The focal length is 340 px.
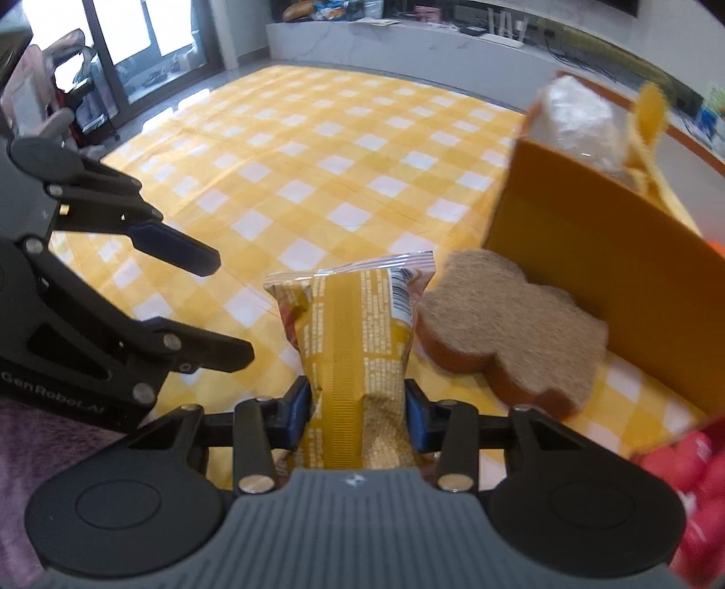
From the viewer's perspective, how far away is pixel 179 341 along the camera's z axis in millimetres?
111

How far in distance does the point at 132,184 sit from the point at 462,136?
335 millimetres

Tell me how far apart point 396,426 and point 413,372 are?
0.249 ft

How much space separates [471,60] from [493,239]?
156.9 centimetres

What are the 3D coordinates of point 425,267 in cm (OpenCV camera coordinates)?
(3.0, -1.7, 15.1)

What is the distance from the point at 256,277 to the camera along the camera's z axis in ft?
0.800

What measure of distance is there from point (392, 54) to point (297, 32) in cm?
73.7

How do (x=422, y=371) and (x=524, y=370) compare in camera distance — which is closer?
(x=524, y=370)

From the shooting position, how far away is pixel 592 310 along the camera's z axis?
0.585 ft

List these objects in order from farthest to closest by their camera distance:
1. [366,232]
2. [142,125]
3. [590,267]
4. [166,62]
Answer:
[166,62] > [142,125] > [366,232] > [590,267]

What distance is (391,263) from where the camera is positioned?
0.148 meters

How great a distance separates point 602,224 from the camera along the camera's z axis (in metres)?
0.136

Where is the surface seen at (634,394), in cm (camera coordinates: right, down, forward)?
(18.7, 6.1, 16.9)

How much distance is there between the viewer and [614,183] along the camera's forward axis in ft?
0.385

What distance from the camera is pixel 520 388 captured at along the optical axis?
160 millimetres

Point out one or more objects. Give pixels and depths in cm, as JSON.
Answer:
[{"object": "yellow snack packet", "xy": [354, 335], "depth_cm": 12.9}, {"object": "brown plush bread slice", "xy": [512, 330], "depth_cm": 17.5}, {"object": "orange box", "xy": [589, 263], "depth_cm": 15.9}, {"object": "low white ledge", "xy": [453, 32], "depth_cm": 118.6}]

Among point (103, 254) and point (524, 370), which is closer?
point (524, 370)

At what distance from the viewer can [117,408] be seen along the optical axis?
78mm
